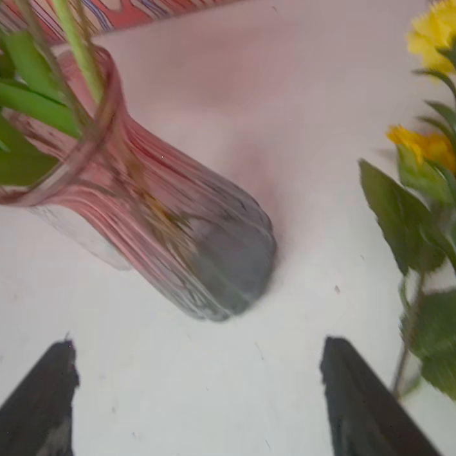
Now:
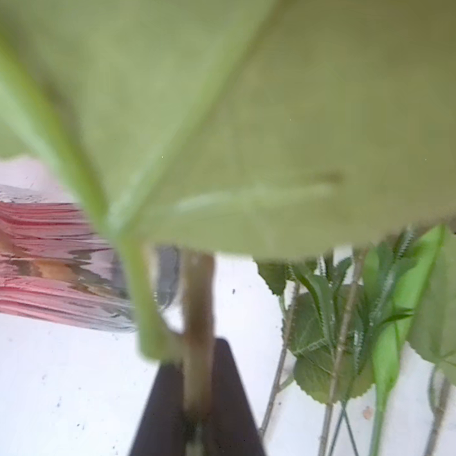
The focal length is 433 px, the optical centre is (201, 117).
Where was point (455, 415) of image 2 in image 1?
out of view
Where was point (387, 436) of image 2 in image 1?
out of view
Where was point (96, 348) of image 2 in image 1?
[168, 348]
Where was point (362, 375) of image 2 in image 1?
out of view
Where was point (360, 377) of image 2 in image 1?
out of view
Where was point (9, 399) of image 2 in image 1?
hidden
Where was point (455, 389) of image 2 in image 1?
out of view
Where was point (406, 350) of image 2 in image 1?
out of view
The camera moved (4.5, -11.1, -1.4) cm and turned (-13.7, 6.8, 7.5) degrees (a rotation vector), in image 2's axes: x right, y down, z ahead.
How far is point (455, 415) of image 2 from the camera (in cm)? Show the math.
Match in image 1: out of view, so can't triangulate
Depth ≈ 27.3 cm
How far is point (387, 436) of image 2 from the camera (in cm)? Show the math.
Match in image 1: out of view, so can't triangulate
Depth ≈ 28.8 cm
